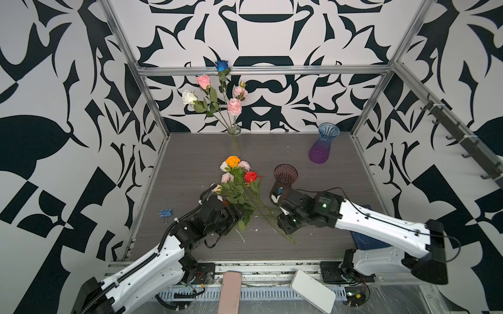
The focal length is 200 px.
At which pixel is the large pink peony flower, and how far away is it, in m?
(234, 105), 0.881 m
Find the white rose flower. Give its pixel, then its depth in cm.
(188, 97), 76.6 cm
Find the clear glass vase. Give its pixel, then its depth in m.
(233, 130), 0.999 m
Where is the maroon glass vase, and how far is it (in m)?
(285, 175), 0.838 m
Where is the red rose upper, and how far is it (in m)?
(250, 177), 0.978 m
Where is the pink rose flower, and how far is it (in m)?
(204, 80), 0.842 m
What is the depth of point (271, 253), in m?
0.806
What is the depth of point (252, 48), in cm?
90.0
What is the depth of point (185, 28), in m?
0.832
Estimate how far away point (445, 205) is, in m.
0.690
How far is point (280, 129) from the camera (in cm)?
127.1
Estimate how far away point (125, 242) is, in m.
0.876
